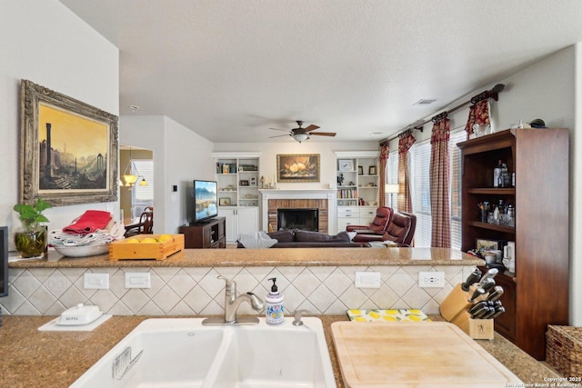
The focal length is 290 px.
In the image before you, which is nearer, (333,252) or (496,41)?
(333,252)

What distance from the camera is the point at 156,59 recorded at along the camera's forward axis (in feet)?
8.68

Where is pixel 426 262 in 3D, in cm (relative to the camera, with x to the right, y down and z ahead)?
(65, 33, 139)

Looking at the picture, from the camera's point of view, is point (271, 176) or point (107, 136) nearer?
point (107, 136)

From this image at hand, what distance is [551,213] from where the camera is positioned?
2398 mm

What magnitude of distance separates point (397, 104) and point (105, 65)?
3.53 meters

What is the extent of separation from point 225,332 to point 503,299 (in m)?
2.60

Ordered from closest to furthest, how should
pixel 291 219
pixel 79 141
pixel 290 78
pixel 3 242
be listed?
pixel 3 242 → pixel 79 141 → pixel 290 78 → pixel 291 219

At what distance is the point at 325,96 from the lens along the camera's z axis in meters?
3.77

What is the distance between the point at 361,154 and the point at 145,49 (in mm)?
5725

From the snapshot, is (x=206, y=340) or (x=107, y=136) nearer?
(x=206, y=340)

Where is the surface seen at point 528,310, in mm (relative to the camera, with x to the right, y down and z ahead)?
(1948, 953, 2385)

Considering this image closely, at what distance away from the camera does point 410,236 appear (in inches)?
183

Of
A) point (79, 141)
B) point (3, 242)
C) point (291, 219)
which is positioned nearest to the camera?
point (3, 242)

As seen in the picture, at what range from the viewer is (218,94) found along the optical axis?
12.1 ft

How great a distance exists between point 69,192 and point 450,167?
4348 mm

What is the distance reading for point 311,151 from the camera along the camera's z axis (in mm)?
7320

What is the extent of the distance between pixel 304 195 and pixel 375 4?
17.7ft

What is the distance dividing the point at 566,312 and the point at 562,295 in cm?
14

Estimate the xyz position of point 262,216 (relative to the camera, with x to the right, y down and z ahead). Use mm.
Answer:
(-712, 565, 7234)

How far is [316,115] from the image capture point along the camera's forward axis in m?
4.77

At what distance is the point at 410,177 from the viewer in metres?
5.57

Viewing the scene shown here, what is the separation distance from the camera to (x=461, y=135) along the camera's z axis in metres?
4.00
